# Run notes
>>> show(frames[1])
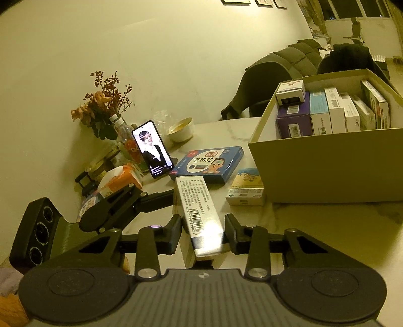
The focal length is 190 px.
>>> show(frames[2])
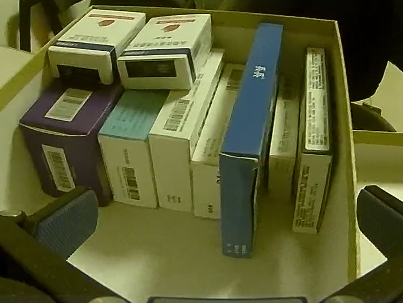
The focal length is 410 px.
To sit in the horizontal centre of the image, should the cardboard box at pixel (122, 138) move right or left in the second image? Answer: right
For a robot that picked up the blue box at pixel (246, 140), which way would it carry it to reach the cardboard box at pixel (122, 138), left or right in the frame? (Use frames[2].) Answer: left
